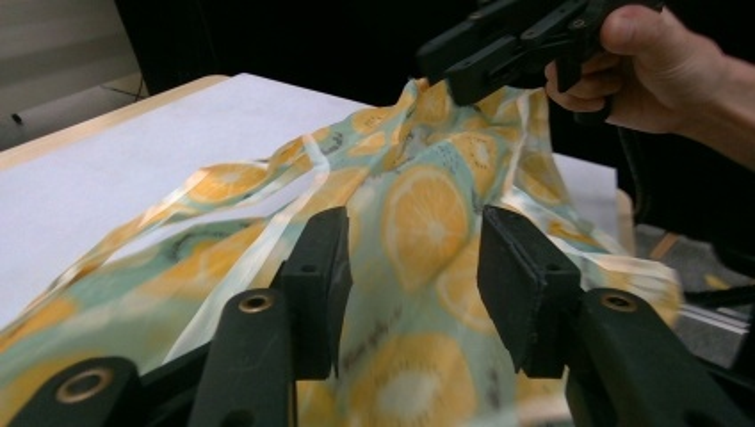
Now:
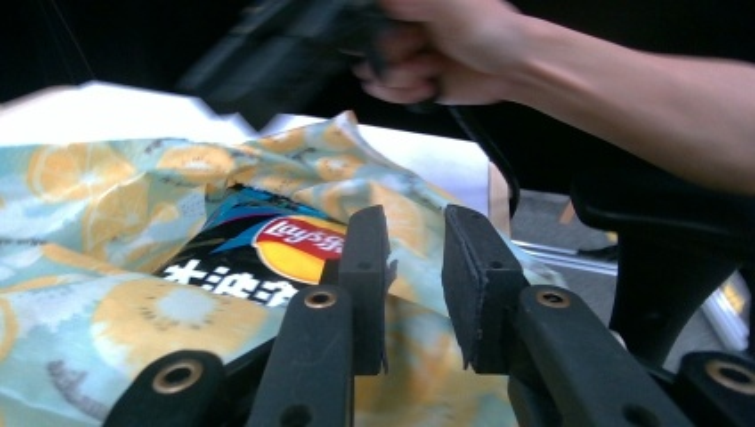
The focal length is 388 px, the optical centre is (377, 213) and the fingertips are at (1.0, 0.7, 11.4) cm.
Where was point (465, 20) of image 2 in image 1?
[670, 55]
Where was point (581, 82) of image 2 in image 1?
out of view
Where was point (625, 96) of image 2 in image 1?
out of view
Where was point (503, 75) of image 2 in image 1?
[683, 110]
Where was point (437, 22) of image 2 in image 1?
[642, 55]
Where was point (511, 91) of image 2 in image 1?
[685, 126]
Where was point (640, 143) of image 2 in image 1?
out of view
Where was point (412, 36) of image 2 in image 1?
[611, 58]
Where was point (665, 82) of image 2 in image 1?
out of view
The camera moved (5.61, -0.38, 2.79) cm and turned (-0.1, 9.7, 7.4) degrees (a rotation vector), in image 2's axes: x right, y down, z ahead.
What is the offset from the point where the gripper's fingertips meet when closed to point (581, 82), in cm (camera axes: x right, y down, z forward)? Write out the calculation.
Match in image 1: out of view, so can't triangulate
Estimated depth ≈ 24.4 cm
Right of the camera = (x − centre x) × depth ÷ focal length = (581 − 377) × 24.4 ÷ 388 = 12.8 cm
Down from the camera = (y − centre y) × depth ÷ focal length = (82 − 213) × 24.4 ÷ 388 = -8.2 cm
Offset = (right, down, depth) − fingertips = (12.8, -8.2, 24.4) − (1.0, 0.7, 11.4) = (11.8, -8.9, 13.0) cm
Between the fingers? no
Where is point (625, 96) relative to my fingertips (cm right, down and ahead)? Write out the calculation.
Match in image 1: out of view, so can't triangulate
Estimated depth ≈ 25.0 cm
Right of the camera ≈ 16.2 cm
Down from the camera ≈ -7.6 cm
Offset = (right, down, depth) − fingertips = (16.2, -7.6, 25.0) − (1.0, 0.7, 11.4) = (15.2, -8.3, 13.6) cm
Between the fingers? no
